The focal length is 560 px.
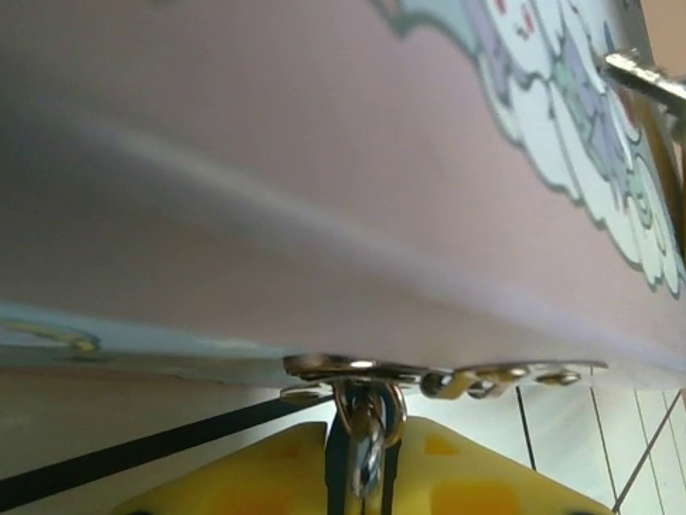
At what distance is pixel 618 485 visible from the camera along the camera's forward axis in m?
0.294

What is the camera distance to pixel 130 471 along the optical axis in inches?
3.48

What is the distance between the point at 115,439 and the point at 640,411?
0.372 meters

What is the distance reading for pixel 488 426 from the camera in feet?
0.622

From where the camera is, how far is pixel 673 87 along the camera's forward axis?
79mm

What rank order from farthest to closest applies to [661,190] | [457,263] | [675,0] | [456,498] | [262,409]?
[675,0] → [262,409] → [661,190] → [456,498] → [457,263]

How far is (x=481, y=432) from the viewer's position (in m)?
0.184

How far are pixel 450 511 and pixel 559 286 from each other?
0.030 m

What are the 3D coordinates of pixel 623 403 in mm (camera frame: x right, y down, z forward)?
(171, 89, 339)

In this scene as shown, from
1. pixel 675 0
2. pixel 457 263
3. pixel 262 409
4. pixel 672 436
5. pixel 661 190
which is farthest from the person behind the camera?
pixel 675 0

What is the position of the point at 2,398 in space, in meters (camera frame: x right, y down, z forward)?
(-0.047, 0.019, 0.077)

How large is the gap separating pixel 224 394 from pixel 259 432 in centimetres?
1.2

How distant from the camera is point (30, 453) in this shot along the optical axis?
7.8cm

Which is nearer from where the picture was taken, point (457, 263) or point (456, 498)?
point (457, 263)

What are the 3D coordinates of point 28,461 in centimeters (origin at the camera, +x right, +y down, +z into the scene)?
(-4.3, 2.8, 7.8)

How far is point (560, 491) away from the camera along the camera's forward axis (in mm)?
68

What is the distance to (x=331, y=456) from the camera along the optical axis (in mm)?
77

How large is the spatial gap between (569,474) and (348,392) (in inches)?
7.77

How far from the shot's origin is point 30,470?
0.255 ft

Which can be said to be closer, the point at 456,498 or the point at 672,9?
the point at 456,498

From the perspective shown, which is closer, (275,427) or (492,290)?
(492,290)

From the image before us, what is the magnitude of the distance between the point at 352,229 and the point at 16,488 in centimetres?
6.6

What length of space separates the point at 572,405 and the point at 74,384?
237mm
